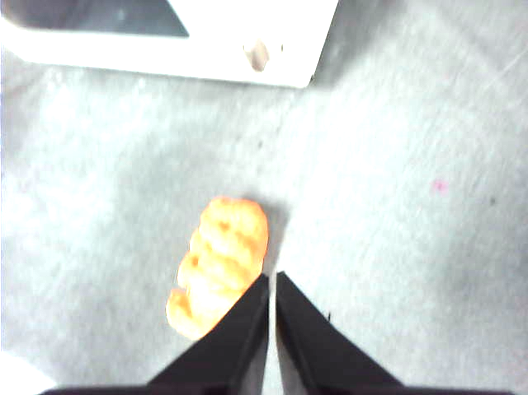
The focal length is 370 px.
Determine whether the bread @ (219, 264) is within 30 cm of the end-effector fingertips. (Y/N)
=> Y.
